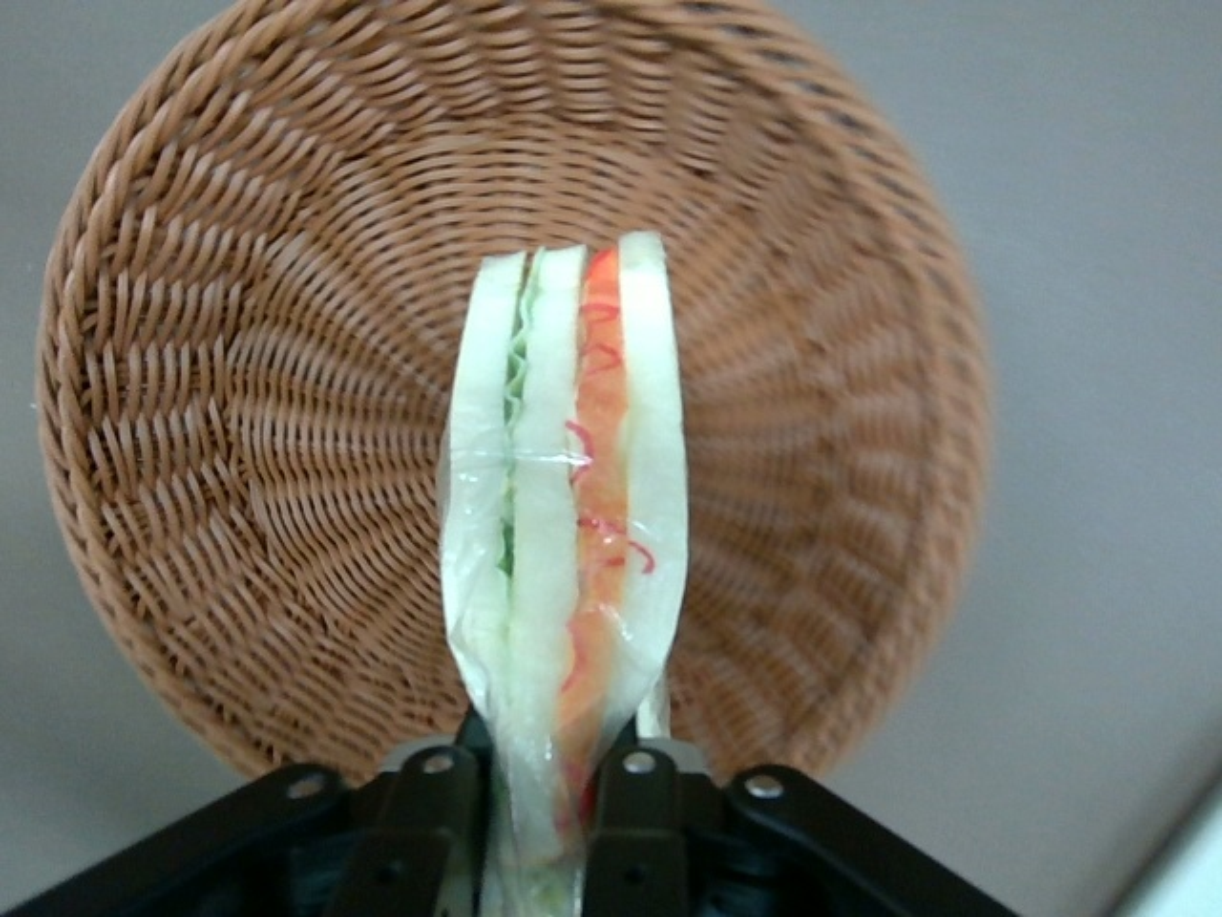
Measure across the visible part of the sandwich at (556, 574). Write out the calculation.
True size ≈ 4.6 cm
Edges: (442, 574), (686, 574)
Size in the image = 686 - 442 = 244 px
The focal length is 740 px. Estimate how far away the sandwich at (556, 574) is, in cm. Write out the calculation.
Depth = focal length * true size / size in the image = 740 * 4.6 / 244 = 14.0 cm
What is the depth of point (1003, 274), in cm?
25.9
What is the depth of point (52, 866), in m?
0.336
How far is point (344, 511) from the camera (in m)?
0.277
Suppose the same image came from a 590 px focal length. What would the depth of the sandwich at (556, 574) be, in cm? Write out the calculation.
Depth = focal length * true size / size in the image = 590 * 4.6 / 244 = 11.1 cm
